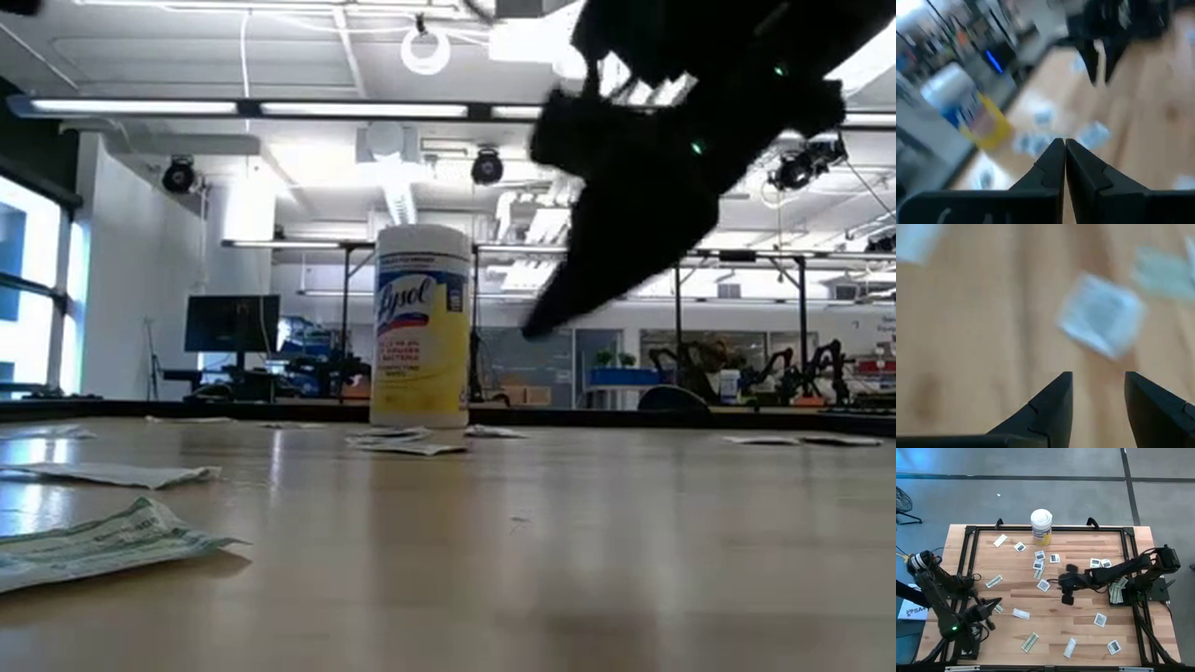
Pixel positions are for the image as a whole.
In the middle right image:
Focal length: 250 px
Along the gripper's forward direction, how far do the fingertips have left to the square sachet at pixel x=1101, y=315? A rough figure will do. 10 cm.
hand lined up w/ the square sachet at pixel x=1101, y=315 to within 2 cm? Yep.
